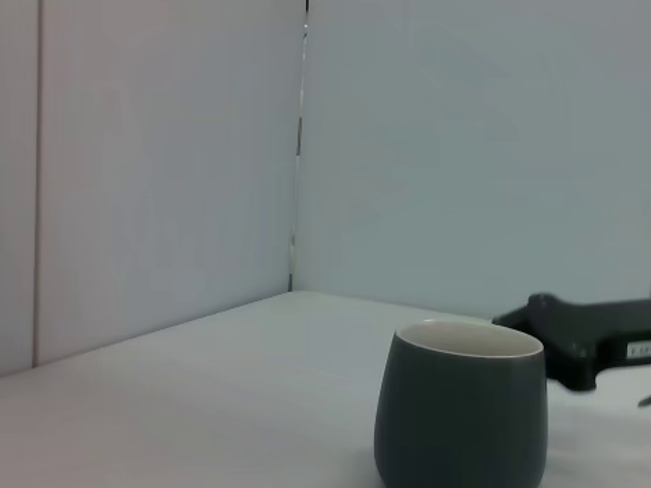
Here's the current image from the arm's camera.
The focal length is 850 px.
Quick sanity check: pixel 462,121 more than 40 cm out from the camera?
yes

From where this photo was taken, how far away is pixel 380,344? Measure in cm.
78.3 cm.

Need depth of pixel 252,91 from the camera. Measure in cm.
Close to 88.4 cm.

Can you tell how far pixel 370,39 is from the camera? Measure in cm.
Somewhere near 94.6 cm.

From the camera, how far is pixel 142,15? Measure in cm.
Around 71.4 cm.

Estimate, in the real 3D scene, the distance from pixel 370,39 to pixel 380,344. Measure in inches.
roughly 14.2 in

